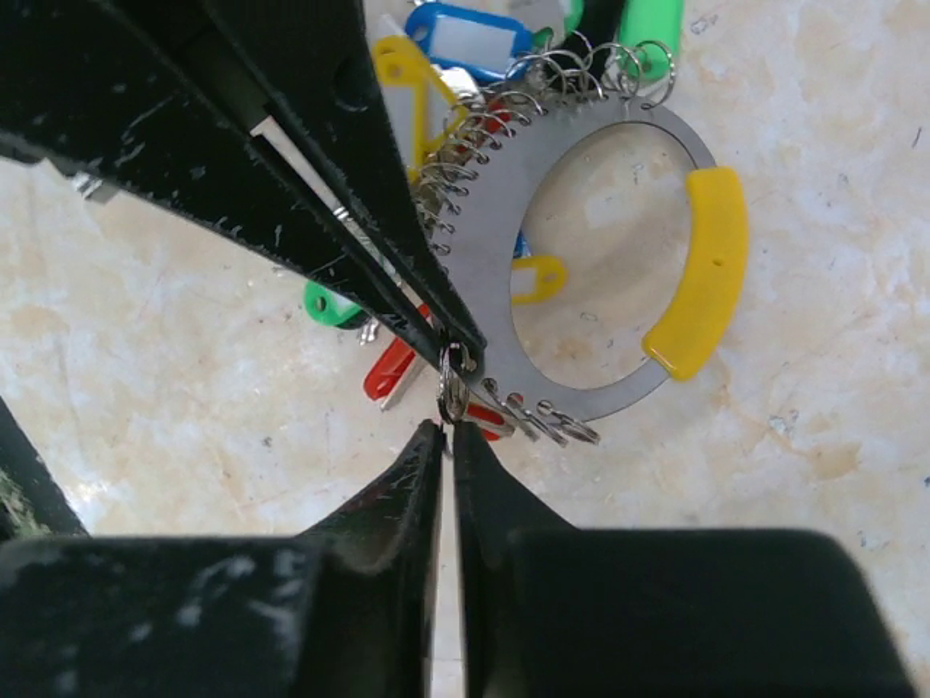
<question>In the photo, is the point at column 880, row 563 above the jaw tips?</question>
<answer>no</answer>
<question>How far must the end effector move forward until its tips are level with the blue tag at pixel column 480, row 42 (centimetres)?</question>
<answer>approx. 11.9 cm</answer>
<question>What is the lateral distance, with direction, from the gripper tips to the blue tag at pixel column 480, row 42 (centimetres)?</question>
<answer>right: 0.9 cm</answer>
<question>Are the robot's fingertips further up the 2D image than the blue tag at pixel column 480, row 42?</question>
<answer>no</answer>
